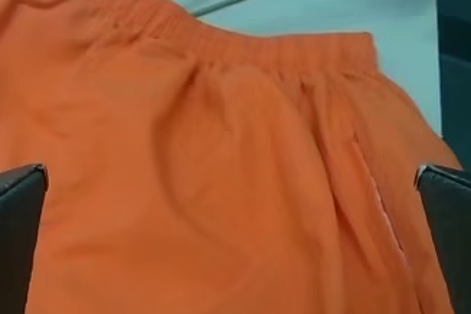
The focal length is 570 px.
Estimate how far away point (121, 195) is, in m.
0.296
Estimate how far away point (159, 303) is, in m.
0.253
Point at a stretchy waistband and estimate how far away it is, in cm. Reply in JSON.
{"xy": [128, 9], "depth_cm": 38.3}
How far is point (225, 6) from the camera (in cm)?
42.3
